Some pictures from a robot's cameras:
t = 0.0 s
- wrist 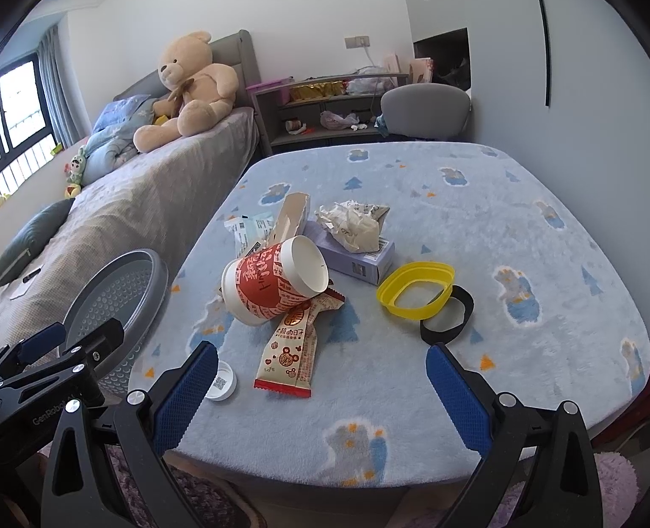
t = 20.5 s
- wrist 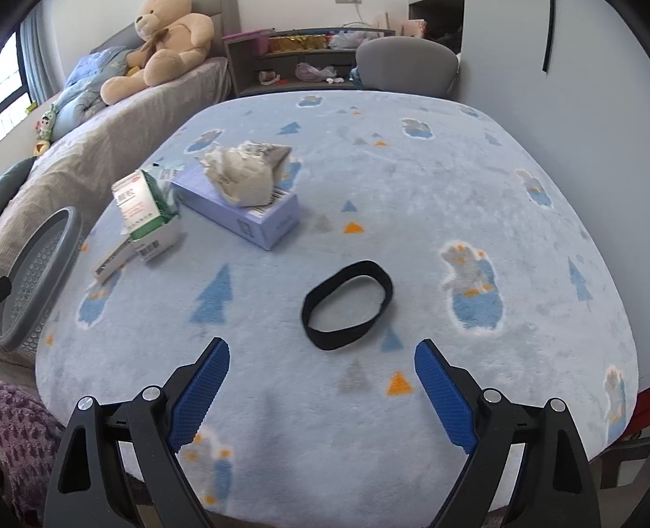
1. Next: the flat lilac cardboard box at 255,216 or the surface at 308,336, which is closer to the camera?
surface at 308,336
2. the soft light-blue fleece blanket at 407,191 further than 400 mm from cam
no
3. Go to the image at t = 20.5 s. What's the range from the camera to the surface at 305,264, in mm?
199
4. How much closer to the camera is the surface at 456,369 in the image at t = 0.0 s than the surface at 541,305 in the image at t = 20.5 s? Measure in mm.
77
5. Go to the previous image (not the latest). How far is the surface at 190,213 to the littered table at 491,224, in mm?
1000
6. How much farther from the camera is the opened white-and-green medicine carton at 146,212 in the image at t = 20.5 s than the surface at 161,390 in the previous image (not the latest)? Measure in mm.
128
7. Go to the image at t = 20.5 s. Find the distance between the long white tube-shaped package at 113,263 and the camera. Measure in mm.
200
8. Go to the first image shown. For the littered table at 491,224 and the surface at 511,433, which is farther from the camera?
littered table at 491,224
